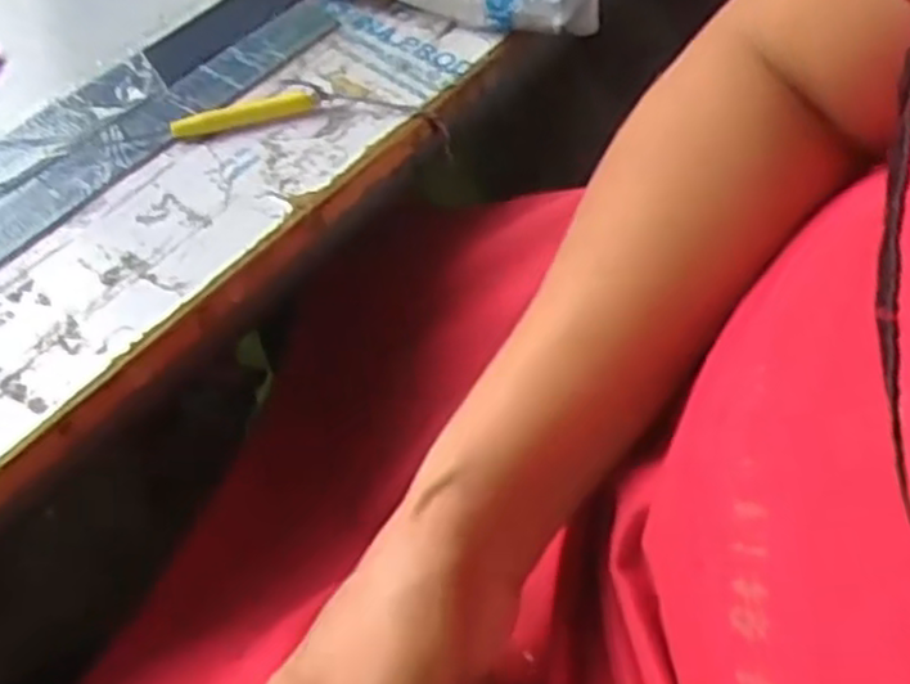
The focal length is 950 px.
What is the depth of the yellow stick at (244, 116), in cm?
50.0
